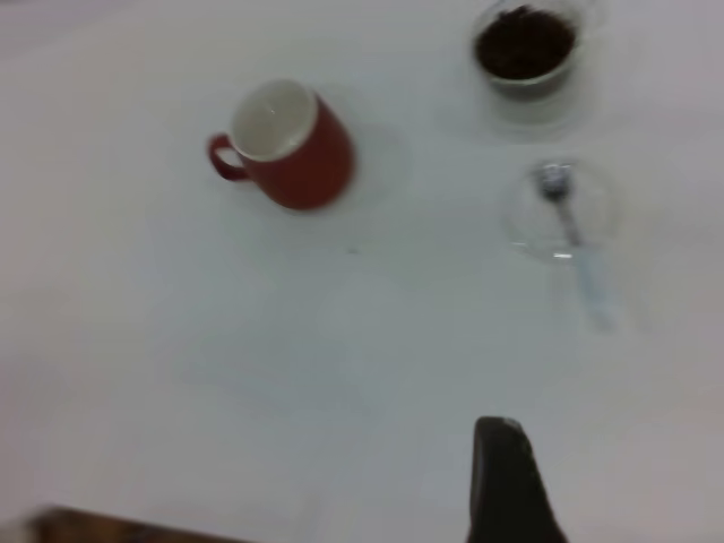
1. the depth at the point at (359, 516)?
approx. 19.9 inches
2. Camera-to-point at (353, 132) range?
approx. 24.8 inches
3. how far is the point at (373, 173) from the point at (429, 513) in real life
approx. 11.3 inches
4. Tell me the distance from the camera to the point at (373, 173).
approx. 23.9 inches
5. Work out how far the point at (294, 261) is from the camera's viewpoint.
approx. 23.7 inches
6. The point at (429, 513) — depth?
approx. 19.3 inches
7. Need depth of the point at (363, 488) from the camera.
approx. 20.2 inches
